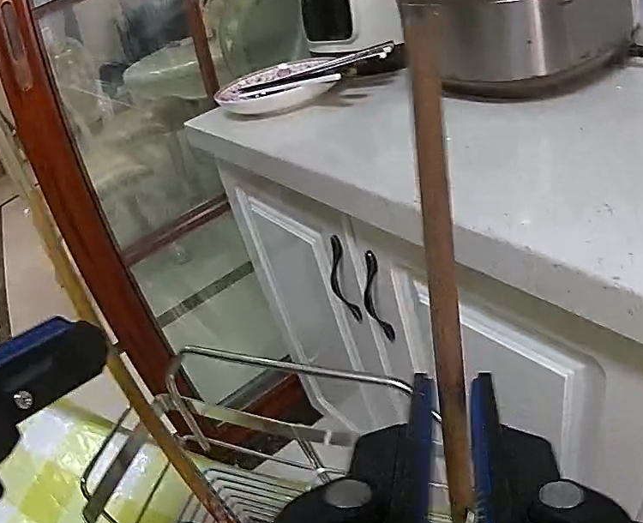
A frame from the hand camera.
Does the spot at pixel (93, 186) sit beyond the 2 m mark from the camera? no
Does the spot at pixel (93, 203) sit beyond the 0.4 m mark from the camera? yes
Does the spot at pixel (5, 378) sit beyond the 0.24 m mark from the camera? no
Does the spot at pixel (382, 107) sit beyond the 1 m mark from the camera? no
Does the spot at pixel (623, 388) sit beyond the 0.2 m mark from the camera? yes
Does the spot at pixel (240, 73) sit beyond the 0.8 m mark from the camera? yes
